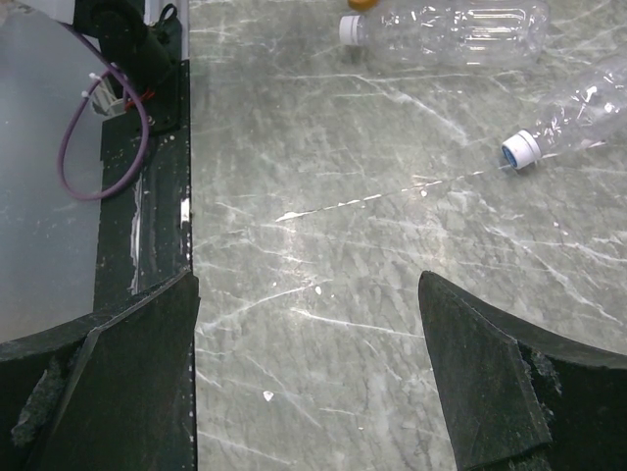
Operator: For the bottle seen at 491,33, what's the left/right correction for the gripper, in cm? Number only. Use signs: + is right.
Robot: 19.6
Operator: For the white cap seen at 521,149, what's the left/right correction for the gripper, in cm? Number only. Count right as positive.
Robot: 18.8
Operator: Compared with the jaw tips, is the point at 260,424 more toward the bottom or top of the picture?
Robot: bottom
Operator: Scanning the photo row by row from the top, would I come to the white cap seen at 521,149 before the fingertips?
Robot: yes
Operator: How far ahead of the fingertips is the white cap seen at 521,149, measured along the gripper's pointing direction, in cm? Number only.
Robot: 20.3
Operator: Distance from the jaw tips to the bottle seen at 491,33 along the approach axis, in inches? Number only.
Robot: 14.6
